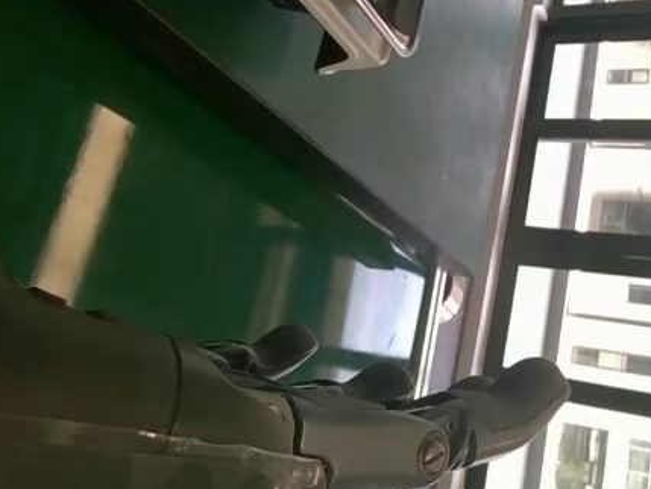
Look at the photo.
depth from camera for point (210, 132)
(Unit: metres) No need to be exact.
about 0.39 metres
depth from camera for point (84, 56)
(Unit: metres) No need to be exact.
about 0.32 metres
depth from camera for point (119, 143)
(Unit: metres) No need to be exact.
about 0.34 metres
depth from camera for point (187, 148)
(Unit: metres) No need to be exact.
about 0.38 metres
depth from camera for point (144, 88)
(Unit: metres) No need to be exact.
about 0.35 metres
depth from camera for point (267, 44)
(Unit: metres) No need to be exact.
about 0.36 metres
